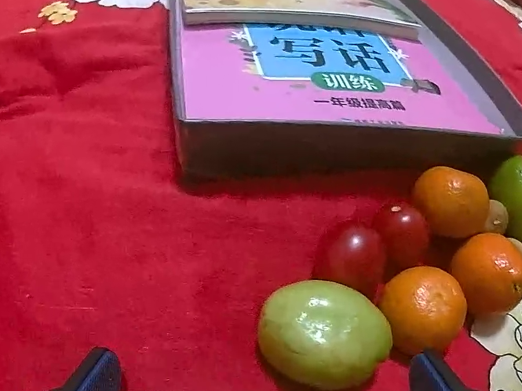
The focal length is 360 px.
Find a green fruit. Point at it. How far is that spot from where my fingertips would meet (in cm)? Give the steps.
Where the fingertips would meet: pixel (268, 342), depth ~ 13.1 cm
Green fruit: pixel (322, 333), depth ~ 11.7 cm
Ahead = object depth - fingertip depth = 11.7 - 13.1 = -1.4 cm
Right of the fingertips ~ 1.8 cm
Down from the fingertips ~ -0.7 cm
Straight-line distance = sqrt(ahead**2 + right**2 + down**2) = sqrt((-1.4)**2 + 1.8**2 + (-0.7)**2) = 2.4 cm
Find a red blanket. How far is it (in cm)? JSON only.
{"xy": [3, 218], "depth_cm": 13.3}
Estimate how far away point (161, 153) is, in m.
0.165
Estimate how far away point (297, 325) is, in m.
0.118
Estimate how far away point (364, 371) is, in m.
0.119
